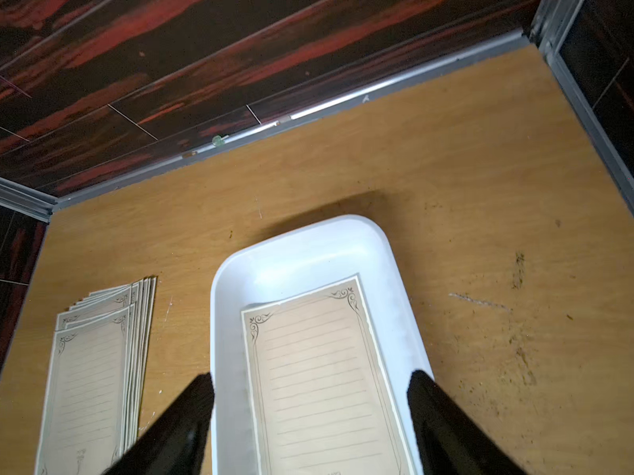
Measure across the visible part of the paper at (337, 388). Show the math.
Physical span ≈ 18.2 cm
Endpoints: (253, 414), (385, 375)
Span in the image = √((385 − 253)² + (414 − 375)²) = 138 px
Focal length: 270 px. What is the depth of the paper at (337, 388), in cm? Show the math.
Distance = focal length × physical span / span in the image = 270 × 18.2 / 138 = 35.6 cm
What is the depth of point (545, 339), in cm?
28.5
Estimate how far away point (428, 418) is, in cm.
8.0
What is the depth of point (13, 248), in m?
0.67
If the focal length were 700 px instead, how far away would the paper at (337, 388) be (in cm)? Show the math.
Distance = focal length × physical span / span in the image = 700 × 18.2 / 138 = 92.3 cm
